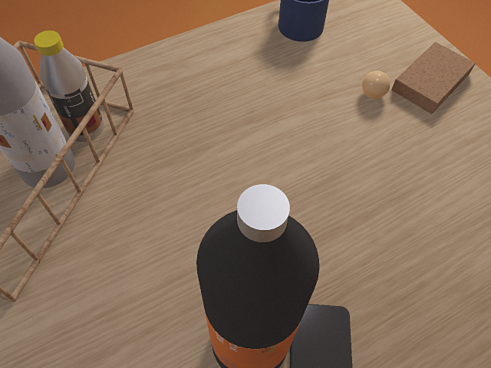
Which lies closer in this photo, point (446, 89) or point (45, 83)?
point (45, 83)

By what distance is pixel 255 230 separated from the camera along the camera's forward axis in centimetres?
25.4

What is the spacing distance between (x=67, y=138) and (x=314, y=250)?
1.585 feet

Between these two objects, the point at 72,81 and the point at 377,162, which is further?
the point at 377,162

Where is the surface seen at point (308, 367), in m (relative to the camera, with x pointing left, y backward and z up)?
(-0.069, -0.500, -0.202)

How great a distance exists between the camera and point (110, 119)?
2.091ft

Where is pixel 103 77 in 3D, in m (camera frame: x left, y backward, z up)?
(0.230, -0.741, 0.174)

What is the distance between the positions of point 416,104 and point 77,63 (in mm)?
504

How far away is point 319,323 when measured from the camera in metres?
0.526

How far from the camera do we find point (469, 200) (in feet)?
2.058

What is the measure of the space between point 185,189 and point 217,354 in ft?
0.791

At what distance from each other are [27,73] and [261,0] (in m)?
1.691

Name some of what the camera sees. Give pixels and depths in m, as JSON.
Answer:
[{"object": "ball", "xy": [376, 84], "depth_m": 0.692}]

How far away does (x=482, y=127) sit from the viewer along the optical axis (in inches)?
27.45

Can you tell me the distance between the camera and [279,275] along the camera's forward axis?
0.938 feet

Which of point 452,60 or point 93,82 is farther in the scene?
point 452,60

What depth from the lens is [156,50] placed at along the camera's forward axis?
77.7 cm

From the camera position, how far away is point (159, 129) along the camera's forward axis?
0.685 metres
